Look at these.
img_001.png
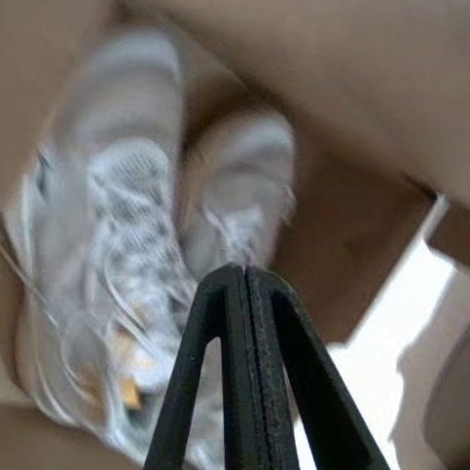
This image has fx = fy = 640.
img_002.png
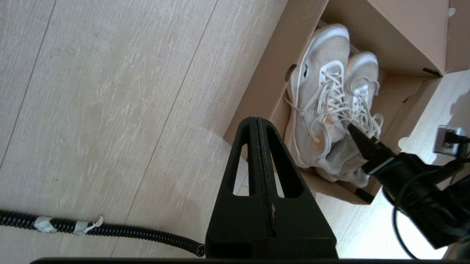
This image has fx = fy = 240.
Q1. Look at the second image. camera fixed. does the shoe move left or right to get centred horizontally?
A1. left

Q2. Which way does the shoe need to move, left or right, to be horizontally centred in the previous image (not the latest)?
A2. right

